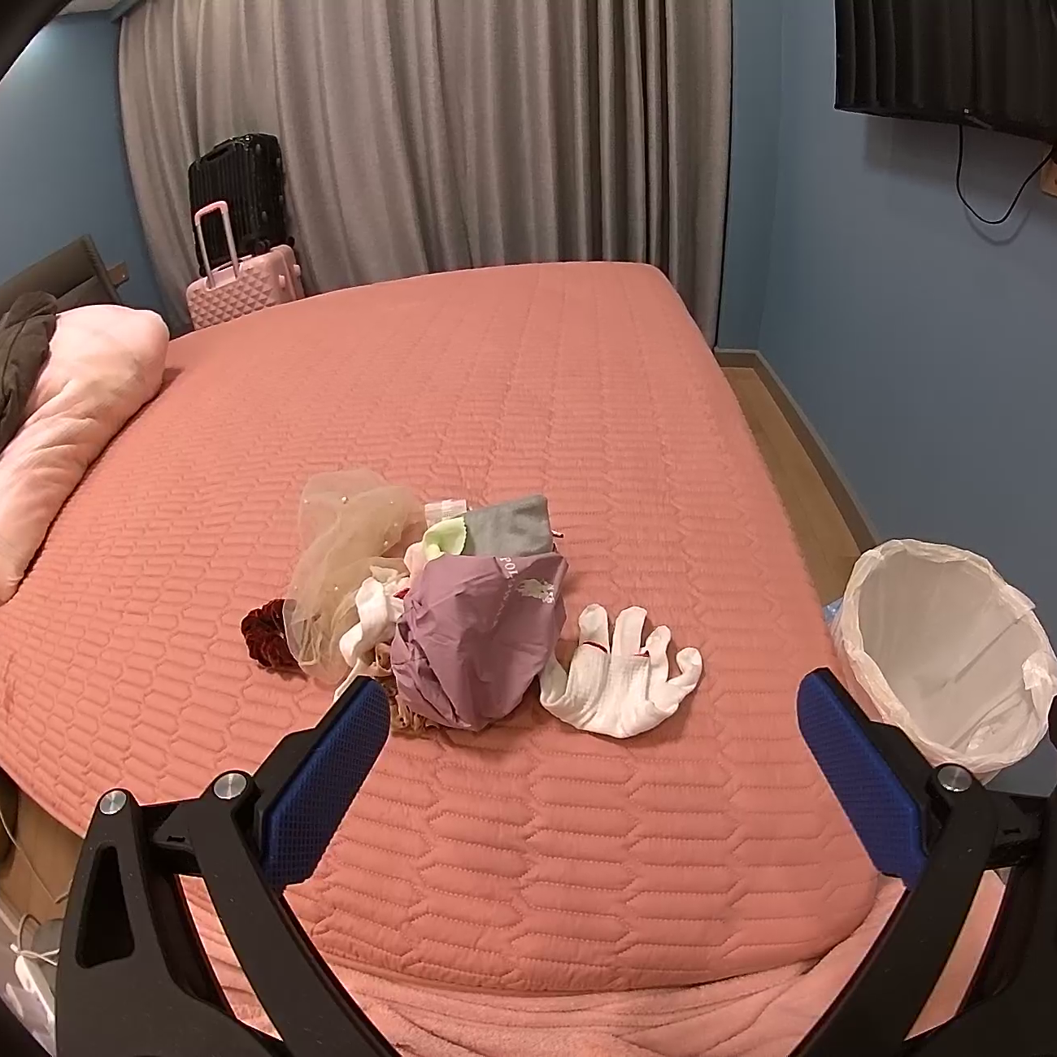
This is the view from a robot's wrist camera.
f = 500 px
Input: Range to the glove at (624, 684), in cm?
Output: ~34.7 cm.
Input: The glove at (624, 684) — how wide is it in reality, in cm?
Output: ~8.4 cm.
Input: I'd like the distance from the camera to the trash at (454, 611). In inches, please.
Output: ~11.5 in.
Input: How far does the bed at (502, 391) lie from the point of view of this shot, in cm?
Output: ~70.7 cm.
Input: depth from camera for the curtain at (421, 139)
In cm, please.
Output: ~131.8 cm.
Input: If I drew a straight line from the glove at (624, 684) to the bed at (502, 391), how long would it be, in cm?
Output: ~50.0 cm.
